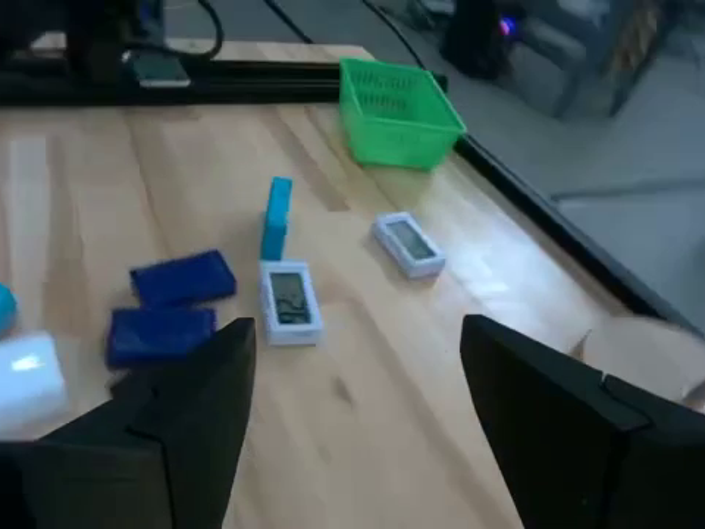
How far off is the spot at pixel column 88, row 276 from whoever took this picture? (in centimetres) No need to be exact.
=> 31
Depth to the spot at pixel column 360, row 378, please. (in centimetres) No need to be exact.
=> 30
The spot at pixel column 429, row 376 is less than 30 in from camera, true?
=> Yes.
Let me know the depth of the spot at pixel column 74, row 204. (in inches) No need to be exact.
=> 14
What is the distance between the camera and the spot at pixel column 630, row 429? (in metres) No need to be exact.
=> 0.06
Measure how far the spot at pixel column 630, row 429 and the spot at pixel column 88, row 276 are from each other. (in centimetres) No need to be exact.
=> 32
